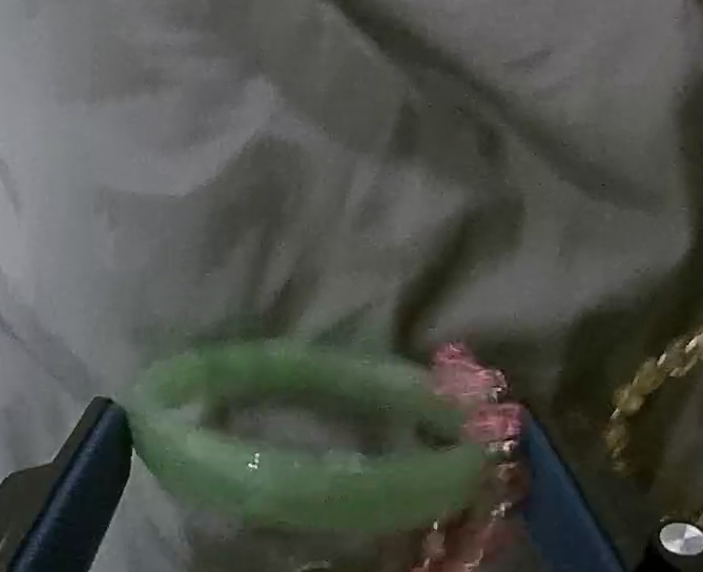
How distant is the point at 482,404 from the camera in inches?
4.72

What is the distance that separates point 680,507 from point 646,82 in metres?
0.119

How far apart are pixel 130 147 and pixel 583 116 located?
13.3 centimetres

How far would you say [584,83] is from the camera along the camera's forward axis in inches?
7.01

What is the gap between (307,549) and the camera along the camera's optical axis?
143 millimetres

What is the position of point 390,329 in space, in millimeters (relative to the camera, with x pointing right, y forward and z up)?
(10, 168, -11)

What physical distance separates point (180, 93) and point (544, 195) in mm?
115

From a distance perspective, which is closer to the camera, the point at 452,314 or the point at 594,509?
the point at 594,509

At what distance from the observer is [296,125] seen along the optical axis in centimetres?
19.1

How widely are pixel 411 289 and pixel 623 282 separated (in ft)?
0.188

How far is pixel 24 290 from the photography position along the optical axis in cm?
15.9

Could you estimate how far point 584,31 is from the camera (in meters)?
0.188

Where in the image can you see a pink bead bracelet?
[495,424]

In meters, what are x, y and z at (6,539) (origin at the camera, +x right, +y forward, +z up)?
(-0.045, 0.073, -0.035)

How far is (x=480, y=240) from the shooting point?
0.184 m

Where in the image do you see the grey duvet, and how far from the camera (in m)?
(224, 26), 0.203 m

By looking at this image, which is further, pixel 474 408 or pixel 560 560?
pixel 474 408

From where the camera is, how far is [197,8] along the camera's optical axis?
20.4 cm

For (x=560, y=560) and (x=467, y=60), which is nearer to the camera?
(x=560, y=560)

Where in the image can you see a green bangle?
(297, 447)
